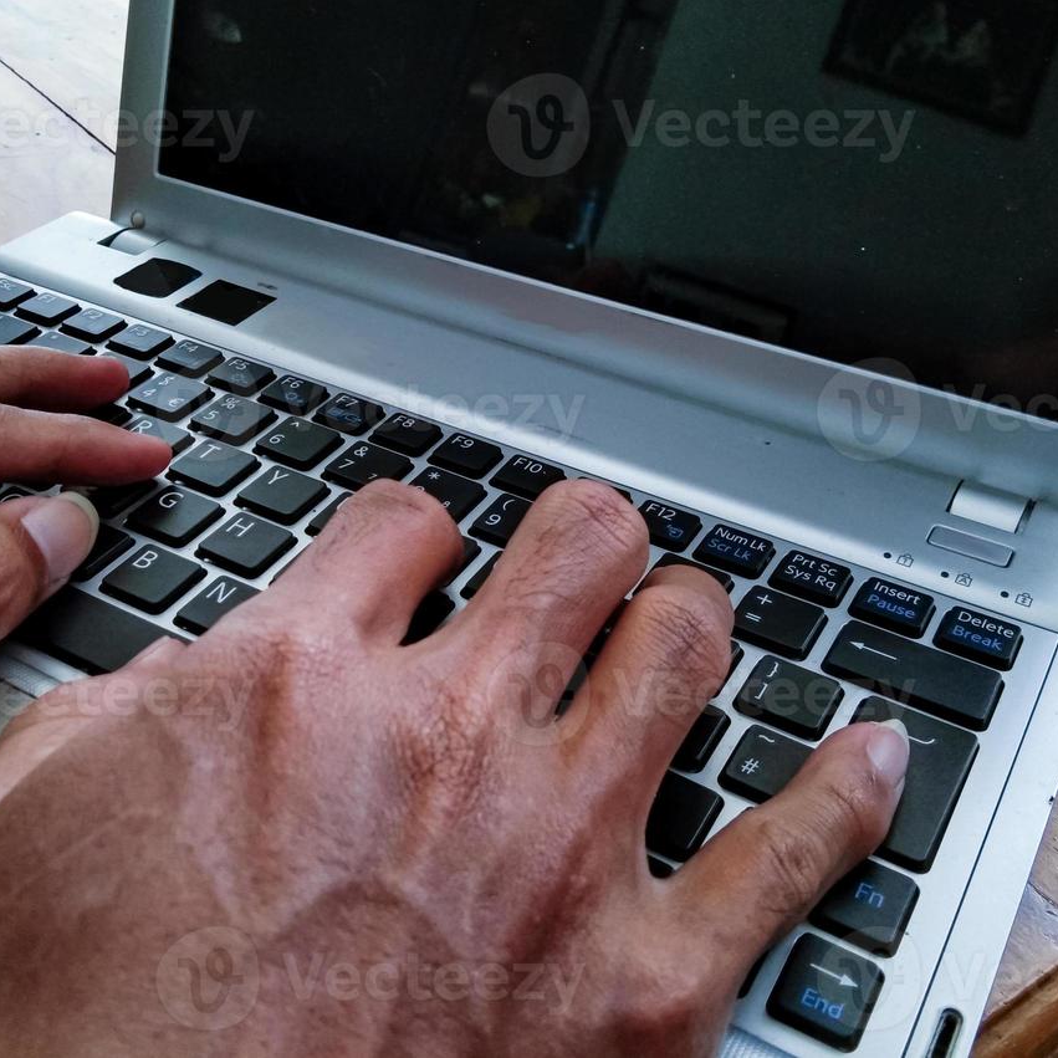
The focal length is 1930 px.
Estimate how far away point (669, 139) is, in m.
0.386
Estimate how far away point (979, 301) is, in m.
0.366
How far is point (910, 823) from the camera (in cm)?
30.5
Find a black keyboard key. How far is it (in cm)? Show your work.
Pixel: (923, 782)
Opposite edges: (920, 711), (923, 870)
Apparent size = sqrt((923 - 920)^2 + (870 - 711)^2) = 159 px
Physical size: about 2.6 cm
Depth = focal length * physical size / apparent size = 1930 * 2.6 / 159 = 31.6 cm
